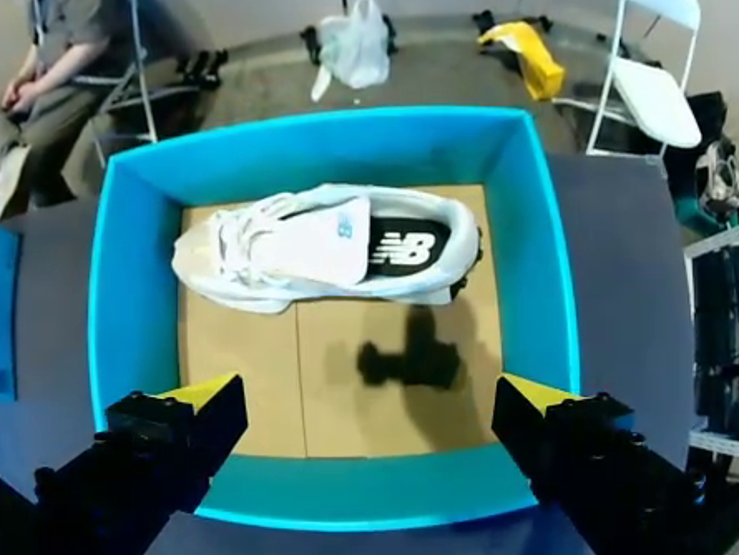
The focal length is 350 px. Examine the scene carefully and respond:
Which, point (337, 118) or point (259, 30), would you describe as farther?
point (259, 30)

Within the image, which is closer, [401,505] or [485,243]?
[401,505]

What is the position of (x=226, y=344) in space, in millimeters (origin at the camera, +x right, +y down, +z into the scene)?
(-153, 74, 351)

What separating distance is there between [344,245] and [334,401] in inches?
6.76

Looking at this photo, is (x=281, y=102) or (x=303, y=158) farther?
(x=281, y=102)

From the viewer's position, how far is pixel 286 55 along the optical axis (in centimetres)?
133.9

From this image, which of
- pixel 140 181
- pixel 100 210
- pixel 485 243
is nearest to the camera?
pixel 100 210

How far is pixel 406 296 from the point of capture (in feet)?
1.13

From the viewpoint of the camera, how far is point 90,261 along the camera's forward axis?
0.38 meters

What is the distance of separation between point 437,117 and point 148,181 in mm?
284

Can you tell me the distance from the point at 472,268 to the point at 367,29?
1171mm

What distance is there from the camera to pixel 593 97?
4.168 feet

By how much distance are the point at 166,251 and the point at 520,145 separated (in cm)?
37.1

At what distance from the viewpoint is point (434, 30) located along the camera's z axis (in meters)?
1.31

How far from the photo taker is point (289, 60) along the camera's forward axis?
1333 millimetres

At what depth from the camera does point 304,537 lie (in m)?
0.32

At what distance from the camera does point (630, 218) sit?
0.37m

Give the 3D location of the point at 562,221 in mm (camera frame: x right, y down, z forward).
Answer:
(230, -63, 369)

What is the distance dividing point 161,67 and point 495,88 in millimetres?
1559

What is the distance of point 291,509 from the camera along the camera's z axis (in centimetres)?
21.3

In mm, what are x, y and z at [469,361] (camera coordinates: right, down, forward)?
(101, 87, 341)

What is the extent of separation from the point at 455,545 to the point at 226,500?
26.5cm

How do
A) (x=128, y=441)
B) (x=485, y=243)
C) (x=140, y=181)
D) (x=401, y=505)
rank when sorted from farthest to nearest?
(x=485, y=243), (x=140, y=181), (x=401, y=505), (x=128, y=441)
